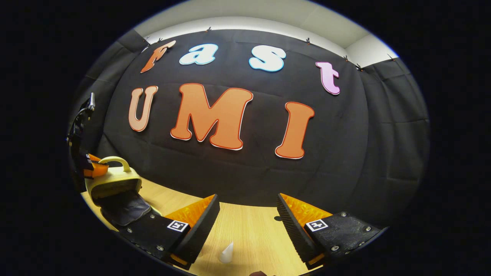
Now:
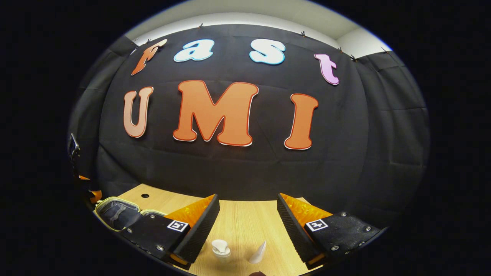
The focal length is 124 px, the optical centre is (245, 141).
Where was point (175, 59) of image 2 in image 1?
[180, 61]
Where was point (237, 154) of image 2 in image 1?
[228, 157]
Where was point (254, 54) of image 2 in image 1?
[253, 61]
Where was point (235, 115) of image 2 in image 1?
[228, 119]
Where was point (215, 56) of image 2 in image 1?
[216, 61]
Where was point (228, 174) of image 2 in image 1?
[217, 176]
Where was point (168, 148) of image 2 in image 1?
[165, 144]
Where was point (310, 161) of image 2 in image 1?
[301, 171]
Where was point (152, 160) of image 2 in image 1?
[149, 155]
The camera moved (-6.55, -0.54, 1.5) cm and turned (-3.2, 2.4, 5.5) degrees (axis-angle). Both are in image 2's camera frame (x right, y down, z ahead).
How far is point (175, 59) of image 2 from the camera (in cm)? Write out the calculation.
In image 1: (180, 61)
Lens distortion: too large to triangulate
Estimated depth ≈ 43.0 cm
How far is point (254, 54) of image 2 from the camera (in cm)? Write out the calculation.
In image 1: (253, 61)
Lens distortion: too large to triangulate
Estimated depth ≈ 46.2 cm
